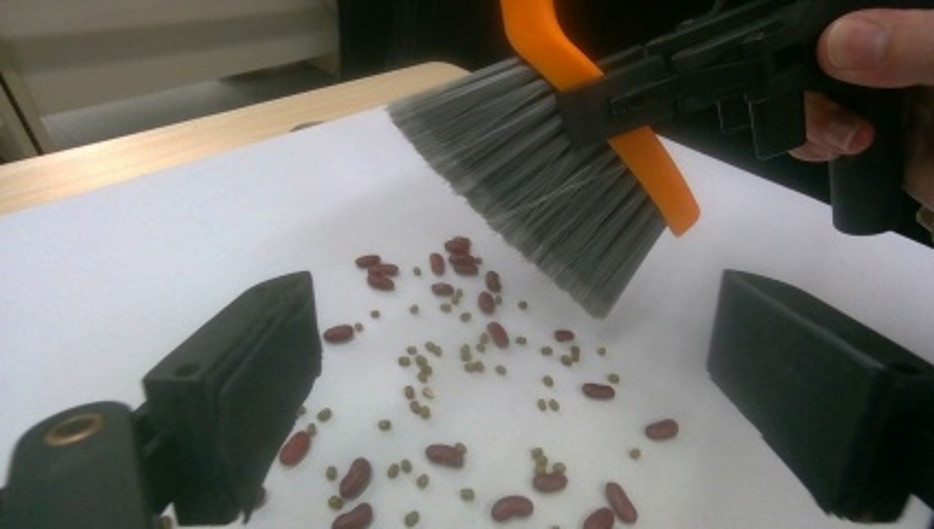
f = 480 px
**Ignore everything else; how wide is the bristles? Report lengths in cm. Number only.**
4.9

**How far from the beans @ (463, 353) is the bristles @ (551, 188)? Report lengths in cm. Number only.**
9.7

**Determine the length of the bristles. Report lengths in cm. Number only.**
11.9

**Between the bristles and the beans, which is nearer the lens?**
bristles

